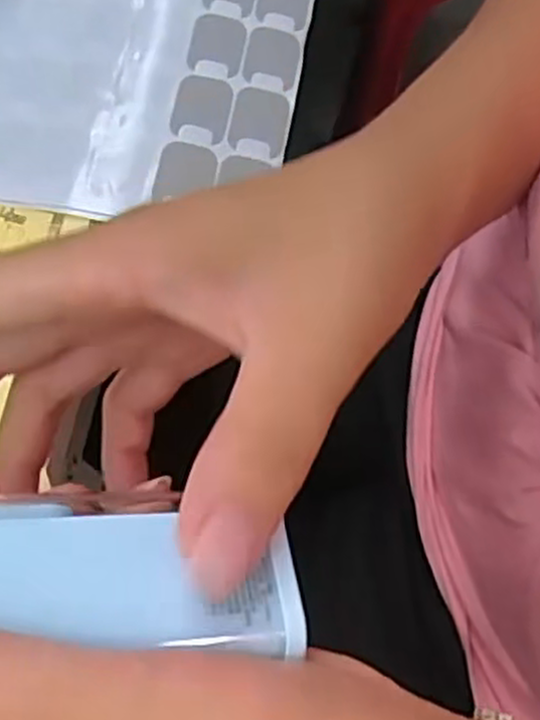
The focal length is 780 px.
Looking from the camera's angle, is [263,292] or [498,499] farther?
[498,499]

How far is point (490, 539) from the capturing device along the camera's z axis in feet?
1.18

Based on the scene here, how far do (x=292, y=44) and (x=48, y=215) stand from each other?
0.468 feet

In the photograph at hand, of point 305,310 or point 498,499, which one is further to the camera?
point 498,499

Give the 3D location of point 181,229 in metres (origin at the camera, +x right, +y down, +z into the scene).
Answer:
(-0.020, -0.029, 0.170)

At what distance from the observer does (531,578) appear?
0.34 m

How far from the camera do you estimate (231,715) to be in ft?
0.44

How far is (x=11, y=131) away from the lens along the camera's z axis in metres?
0.33

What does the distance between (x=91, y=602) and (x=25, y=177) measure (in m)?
0.22

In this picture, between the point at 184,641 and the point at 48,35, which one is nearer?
the point at 184,641

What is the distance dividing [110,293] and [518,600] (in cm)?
25.5

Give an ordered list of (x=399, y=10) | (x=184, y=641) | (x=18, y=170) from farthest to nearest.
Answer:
(x=399, y=10)
(x=18, y=170)
(x=184, y=641)

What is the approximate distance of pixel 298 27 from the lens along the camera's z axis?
0.36m

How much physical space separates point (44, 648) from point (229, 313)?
73 millimetres

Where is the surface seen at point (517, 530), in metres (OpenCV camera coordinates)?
(0.103, 0.071, 0.344)

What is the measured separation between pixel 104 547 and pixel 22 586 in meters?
0.02

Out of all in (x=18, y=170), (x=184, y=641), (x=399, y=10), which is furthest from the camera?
(x=399, y=10)

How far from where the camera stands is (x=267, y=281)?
167 mm

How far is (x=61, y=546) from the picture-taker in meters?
0.15

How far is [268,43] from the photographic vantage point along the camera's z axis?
0.36 metres

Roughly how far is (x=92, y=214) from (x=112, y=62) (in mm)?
79

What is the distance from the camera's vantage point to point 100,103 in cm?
33.5

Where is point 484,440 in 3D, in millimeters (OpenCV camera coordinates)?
(94, 35, 355)
